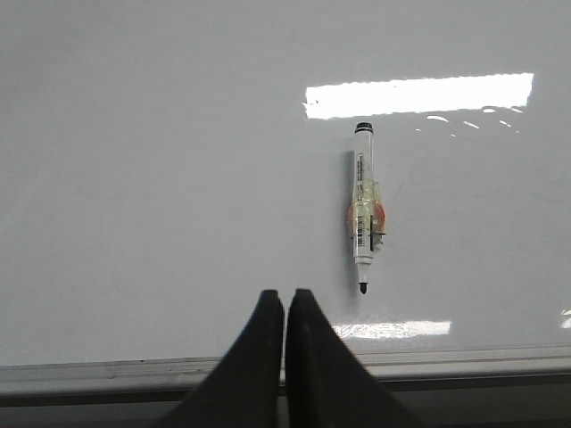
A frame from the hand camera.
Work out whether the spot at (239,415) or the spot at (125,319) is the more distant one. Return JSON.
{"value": "spot at (125,319)"}
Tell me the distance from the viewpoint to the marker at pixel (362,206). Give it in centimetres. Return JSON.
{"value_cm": 33.7}
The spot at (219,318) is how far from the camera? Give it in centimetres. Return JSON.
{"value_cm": 32.5}
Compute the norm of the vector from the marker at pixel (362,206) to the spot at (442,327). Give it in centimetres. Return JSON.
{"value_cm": 10.7}
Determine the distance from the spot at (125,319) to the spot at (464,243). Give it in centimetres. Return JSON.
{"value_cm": 26.6}
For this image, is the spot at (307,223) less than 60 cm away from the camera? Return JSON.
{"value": true}
